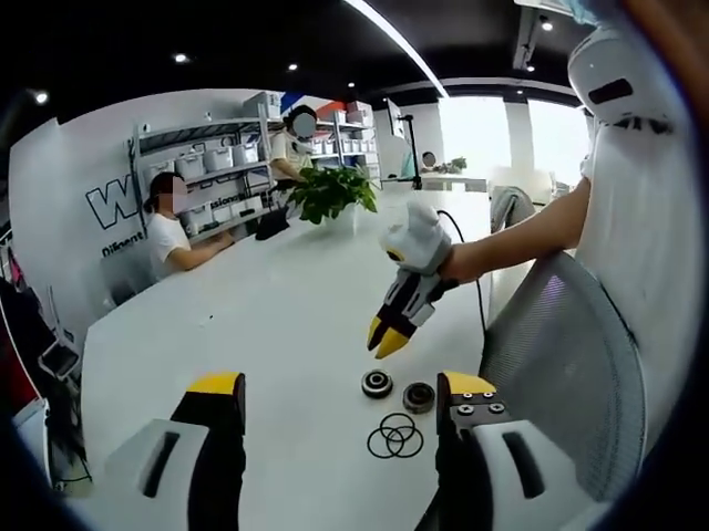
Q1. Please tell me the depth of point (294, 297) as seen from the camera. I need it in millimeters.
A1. 571 mm

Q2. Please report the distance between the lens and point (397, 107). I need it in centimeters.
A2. 189.3 cm

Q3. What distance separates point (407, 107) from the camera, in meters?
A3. 4.602 m

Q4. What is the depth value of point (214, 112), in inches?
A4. 86.3 in

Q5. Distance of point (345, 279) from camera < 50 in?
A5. yes

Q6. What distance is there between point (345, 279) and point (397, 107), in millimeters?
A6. 2123 mm

